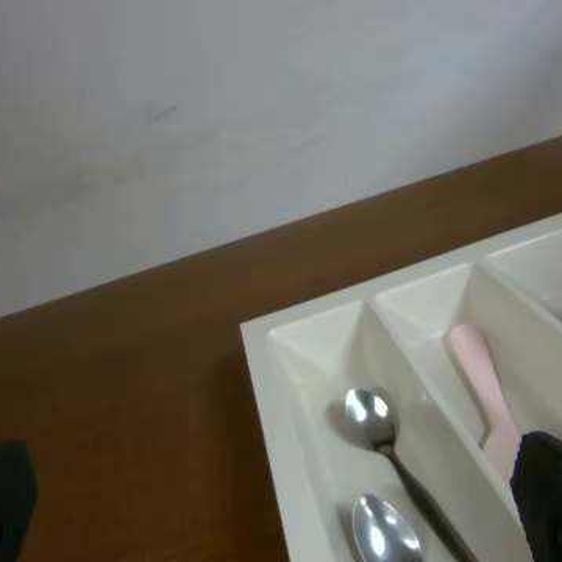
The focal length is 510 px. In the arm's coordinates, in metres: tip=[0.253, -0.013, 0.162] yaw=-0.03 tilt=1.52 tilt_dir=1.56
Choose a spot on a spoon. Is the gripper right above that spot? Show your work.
Spoon: at (386, 537)
Going straight down, the gripper lands: below the image
Error right in the image: about 0.010 m
Error up in the image: about 0.082 m
Image right, in the arm's axes = (cos(yaw), sin(yaw)) = (cos(-0.03), sin(-0.03)) = (1.000, -0.030)
Image up, in the arm's axes = (-sin(yaw), cos(yaw)) = (0.030, 1.000)
Move = error right * image right + error up * image up = 0.010 * (1.000, -0.030) + 0.082 * (0.030, 1.000) = (0.012, 0.082) m
Goal = tip + move = (0.253, -0.013) + (0.012, 0.082) = (0.265, 0.069) m
Distance to move = sqrt(0.012^2 + 0.082^2) = 0.083 m
Lined up (within 0.02 m)? 0.083 >= 0.02, so no
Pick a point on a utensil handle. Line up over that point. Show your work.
Utensil handle: at (417, 490)
Going straight down, the gripper lands: below the image
Error right in the image: about 0.030 m
Error up in the image: about 0.117 m
Image right, in the arm's axes = (cos(yaw), sin(yaw)) = (cos(-0.03), sin(-0.03)) = (1.000, -0.030)
Image up, in the arm's axes = (-sin(yaw), cos(yaw)) = (0.030, 1.000)
Move = error right * image right + error up * image up = 0.030 * (1.000, -0.030) + 0.117 * (0.030, 1.000) = (0.034, 0.116) m
Goal = tip + move = (0.253, -0.013) + (0.034, 0.116) = (0.287, 0.103) m
Distance to move = sqrt(0.034^2 + 0.116^2) = 0.121 m
Lined up already (within 0.02 m)? 0.121 >= 0.02, so no
